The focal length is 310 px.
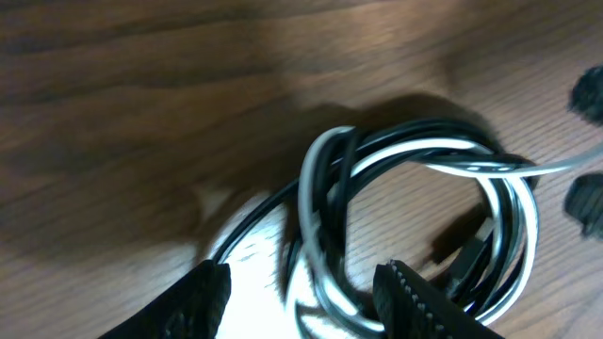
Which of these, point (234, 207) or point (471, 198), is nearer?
point (234, 207)

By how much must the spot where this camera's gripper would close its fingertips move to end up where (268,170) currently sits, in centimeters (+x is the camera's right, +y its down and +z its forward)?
(-1.2, -3.3, 1.8)

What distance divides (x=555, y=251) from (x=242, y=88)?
0.19 metres

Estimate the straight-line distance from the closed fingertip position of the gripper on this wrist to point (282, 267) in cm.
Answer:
3.0

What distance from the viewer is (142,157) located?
10.0 centimetres

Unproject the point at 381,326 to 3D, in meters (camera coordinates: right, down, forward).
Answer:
(0.033, 0.067, 0.131)

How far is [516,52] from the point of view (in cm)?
13.6

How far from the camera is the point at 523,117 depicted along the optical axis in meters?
0.14

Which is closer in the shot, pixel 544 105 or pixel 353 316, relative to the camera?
pixel 353 316

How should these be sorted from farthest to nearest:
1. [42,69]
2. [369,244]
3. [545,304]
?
[545,304] → [369,244] → [42,69]

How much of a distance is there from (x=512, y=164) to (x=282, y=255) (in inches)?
4.03

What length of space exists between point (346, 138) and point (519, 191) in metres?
0.09

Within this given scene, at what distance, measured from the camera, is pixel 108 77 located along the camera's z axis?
0.09 meters

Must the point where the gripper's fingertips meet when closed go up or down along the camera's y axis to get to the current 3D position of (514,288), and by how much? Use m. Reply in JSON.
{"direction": "down", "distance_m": 0.026}

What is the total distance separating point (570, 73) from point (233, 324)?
0.19m

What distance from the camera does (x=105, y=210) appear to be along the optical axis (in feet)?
0.33

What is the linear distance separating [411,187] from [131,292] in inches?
4.61

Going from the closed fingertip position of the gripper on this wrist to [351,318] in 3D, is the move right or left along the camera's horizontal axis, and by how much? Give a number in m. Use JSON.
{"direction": "right", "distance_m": 0.021}

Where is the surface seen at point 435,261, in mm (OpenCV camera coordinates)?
(64, 44, 147)

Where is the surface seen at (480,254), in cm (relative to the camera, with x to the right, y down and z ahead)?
(8.4, 4.0, 14.4)

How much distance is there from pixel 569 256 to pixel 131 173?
231 millimetres

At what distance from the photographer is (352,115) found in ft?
0.39

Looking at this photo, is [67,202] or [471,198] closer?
[67,202]

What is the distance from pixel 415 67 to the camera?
0.12m

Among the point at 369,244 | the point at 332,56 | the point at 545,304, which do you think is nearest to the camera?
the point at 332,56

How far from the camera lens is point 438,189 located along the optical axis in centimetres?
13.9

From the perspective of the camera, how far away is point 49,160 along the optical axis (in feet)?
0.30
